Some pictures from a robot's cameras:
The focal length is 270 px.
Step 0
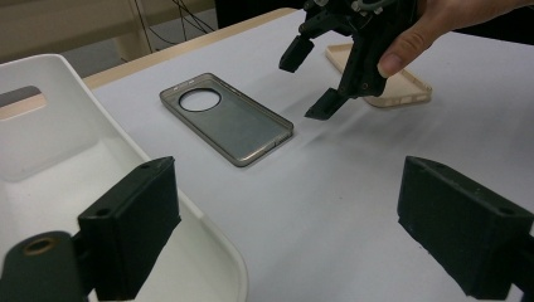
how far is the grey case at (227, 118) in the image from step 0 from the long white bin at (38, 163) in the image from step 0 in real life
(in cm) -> 19.1
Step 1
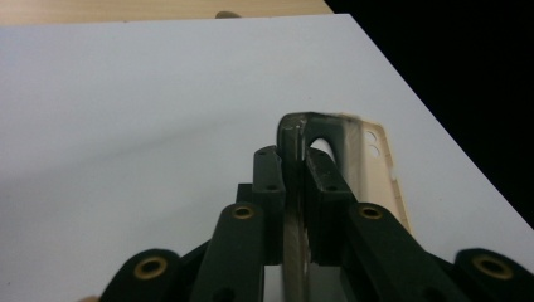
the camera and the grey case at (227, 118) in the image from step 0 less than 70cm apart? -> Yes
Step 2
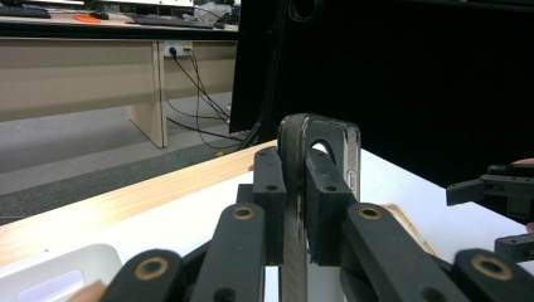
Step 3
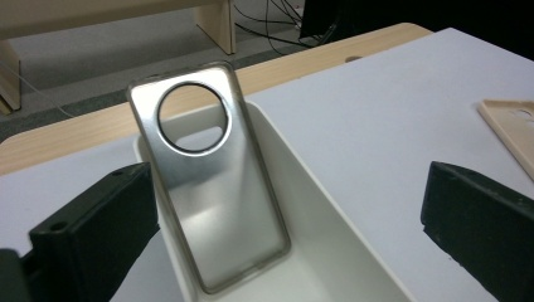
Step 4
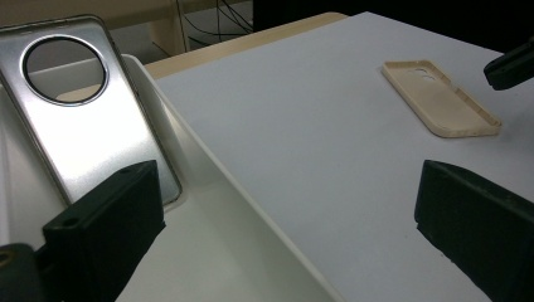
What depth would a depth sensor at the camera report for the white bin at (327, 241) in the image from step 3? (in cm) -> 17.9
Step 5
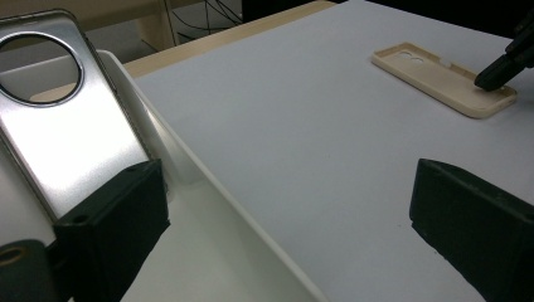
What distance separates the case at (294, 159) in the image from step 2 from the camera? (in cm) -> 11.1
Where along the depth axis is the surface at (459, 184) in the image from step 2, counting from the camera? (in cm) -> 31.2
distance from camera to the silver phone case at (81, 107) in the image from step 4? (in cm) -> 21.4
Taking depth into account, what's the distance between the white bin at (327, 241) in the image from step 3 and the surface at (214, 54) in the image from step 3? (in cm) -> 177.0
